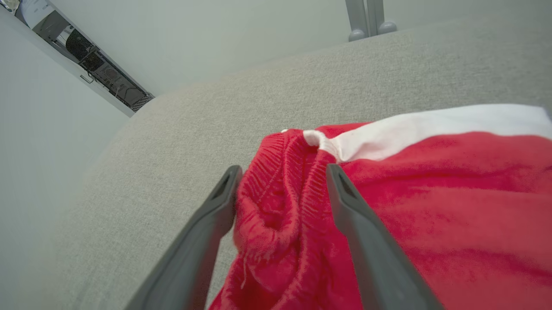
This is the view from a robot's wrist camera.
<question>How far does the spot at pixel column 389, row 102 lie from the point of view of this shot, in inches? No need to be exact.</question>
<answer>7 in from the camera.</answer>
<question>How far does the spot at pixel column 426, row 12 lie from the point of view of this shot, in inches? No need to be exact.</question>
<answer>17 in from the camera.</answer>
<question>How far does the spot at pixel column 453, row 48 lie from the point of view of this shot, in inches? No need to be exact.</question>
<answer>7 in from the camera.</answer>
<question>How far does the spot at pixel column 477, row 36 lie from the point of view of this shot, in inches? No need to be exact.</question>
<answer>7 in from the camera.</answer>
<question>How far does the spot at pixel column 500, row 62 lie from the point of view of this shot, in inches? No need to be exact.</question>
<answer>6 in from the camera.</answer>
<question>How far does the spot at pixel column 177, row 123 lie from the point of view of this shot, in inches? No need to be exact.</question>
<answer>13 in from the camera.</answer>
